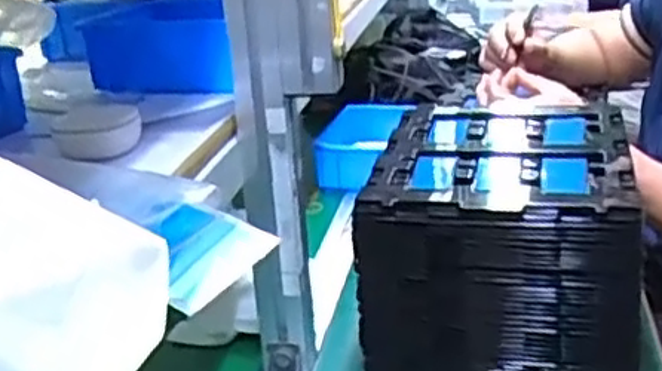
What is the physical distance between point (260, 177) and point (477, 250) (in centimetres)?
18.2

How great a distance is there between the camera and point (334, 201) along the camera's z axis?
119.0 cm

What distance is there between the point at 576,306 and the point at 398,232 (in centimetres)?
15.1

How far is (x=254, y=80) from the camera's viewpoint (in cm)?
67.3

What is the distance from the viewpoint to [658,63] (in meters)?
1.16

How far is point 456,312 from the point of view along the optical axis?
706 millimetres

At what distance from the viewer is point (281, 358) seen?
0.75m

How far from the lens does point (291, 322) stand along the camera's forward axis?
74.5cm

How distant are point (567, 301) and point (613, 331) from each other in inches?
1.72

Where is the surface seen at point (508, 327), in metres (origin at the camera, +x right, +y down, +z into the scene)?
(0.144, 0.115, 0.701)

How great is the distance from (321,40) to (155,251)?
358mm

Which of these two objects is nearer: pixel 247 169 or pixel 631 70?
pixel 247 169

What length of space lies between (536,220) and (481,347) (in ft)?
0.39

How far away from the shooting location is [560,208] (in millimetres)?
670

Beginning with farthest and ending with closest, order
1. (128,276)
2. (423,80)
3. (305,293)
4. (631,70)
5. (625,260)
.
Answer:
(423,80) → (631,70) → (305,293) → (625,260) → (128,276)

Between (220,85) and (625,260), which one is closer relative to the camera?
(625,260)

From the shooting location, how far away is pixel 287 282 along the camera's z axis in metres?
0.73

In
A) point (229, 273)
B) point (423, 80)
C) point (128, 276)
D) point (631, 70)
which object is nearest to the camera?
point (128, 276)

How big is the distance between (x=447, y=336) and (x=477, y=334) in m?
0.02

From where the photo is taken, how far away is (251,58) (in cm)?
66.8

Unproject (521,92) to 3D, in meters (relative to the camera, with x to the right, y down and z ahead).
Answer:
(0.230, -0.112, 1.049)

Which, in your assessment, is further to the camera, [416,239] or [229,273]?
[416,239]

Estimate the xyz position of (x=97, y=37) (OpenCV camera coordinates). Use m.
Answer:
(-0.212, -0.134, 0.791)
